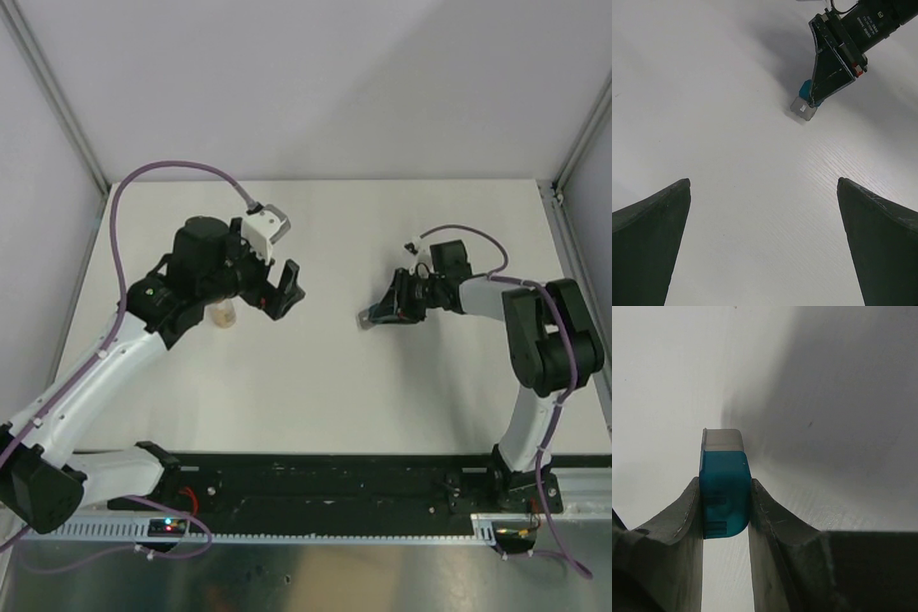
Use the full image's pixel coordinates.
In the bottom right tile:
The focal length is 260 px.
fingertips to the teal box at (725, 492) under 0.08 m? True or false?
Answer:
True
